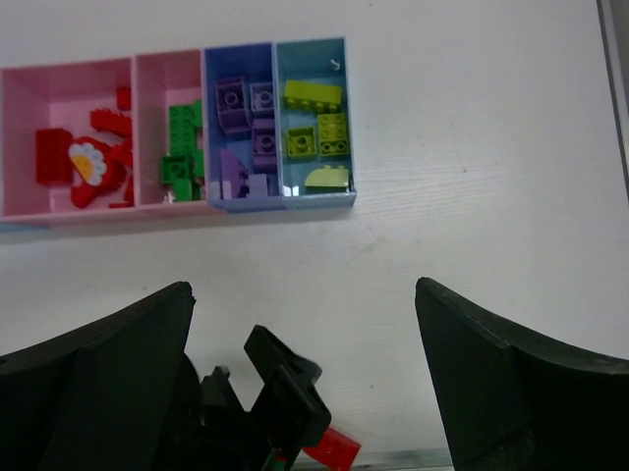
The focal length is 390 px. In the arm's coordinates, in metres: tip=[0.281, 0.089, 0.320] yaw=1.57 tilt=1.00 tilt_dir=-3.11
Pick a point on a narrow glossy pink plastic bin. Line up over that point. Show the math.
Narrow glossy pink plastic bin: at (169, 78)
Going straight down, the gripper lands at: (327, 287)
Gap right in the picture: about -0.180 m
Gap up in the picture: about 0.245 m
Picture right, in the arm's axes = (cos(yaw), sin(yaw)) = (cos(1.57), sin(1.57)) = (0.001, 1.000)
Picture up, in the arm's axes = (-sin(yaw), cos(yaw)) = (-1.000, 0.001)
Move = gap right * picture right + gap up * picture up = -0.180 * (0.001, 1.000) + 0.245 * (-1.000, 0.001) = (-0.245, -0.180) m
Goal = tip + move = (0.281, 0.089) + (-0.245, -0.180) = (0.036, -0.091) m
Distance to move = sqrt((-0.245)^2 + (-0.180)^2) = 0.304 m
Lined up before moving (within 0.02 m)? 0.304 >= 0.02, so no
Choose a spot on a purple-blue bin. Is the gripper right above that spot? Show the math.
Purple-blue bin: at (232, 108)
Going straight down, the gripper lands at: (327, 287)
Gap right in the picture: about -0.102 m
Gap up in the picture: about 0.199 m
Picture right, in the arm's axes = (cos(yaw), sin(yaw)) = (cos(1.57), sin(1.57)) = (0.001, 1.000)
Picture up, in the arm's axes = (-sin(yaw), cos(yaw)) = (-1.000, 0.001)
Move = gap right * picture right + gap up * picture up = -0.102 * (0.001, 1.000) + 0.199 * (-1.000, 0.001) = (-0.199, -0.102) m
Goal = tip + move = (0.281, 0.089) + (-0.199, -0.102) = (0.082, -0.013) m
Distance to move = sqrt((-0.199)^2 + (-0.102)^2) = 0.224 m
Lined up (within 0.02 m)? 0.224 >= 0.02, so no
